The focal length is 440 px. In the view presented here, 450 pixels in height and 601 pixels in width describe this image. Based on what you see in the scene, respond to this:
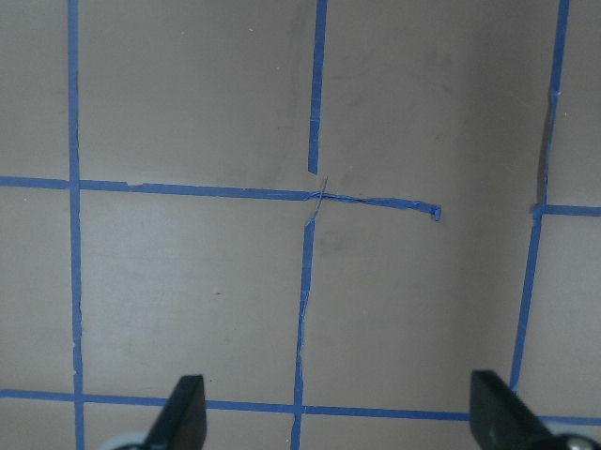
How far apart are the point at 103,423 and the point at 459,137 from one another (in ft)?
1.638

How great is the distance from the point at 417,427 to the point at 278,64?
1.387ft

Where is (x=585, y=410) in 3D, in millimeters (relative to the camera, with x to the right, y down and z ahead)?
(322, 209, 491)

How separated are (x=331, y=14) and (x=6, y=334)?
0.483m

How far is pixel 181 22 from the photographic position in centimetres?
42.6

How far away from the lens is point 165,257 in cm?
46.2

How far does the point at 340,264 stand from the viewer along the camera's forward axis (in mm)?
464

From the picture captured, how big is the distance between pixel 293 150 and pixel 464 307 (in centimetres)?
24.9

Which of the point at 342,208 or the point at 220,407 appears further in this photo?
the point at 220,407

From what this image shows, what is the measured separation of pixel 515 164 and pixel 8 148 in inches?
20.47

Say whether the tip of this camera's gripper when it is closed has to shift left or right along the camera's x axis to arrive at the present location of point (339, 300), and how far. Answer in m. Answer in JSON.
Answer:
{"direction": "right", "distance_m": 0.028}

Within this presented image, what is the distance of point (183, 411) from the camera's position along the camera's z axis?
121 millimetres

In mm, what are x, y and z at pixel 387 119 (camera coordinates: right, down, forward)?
(86, -108, 440)

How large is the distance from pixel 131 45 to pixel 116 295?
0.849ft

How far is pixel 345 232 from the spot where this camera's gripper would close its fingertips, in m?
0.304

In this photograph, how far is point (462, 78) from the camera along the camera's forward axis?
434mm

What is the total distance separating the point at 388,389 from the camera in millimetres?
486

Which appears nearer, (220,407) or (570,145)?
(570,145)

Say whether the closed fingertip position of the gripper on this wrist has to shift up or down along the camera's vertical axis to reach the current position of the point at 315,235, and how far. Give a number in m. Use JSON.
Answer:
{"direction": "up", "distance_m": 0.048}

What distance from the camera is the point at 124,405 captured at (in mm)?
489

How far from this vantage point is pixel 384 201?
45.3 cm

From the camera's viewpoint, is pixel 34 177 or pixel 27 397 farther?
pixel 27 397

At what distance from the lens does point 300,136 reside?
0.443 meters

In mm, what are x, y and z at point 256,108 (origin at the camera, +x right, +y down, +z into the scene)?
(-45, -119, 439)

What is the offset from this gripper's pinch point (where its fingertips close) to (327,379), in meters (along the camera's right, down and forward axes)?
(0.016, 0.112, 0.324)
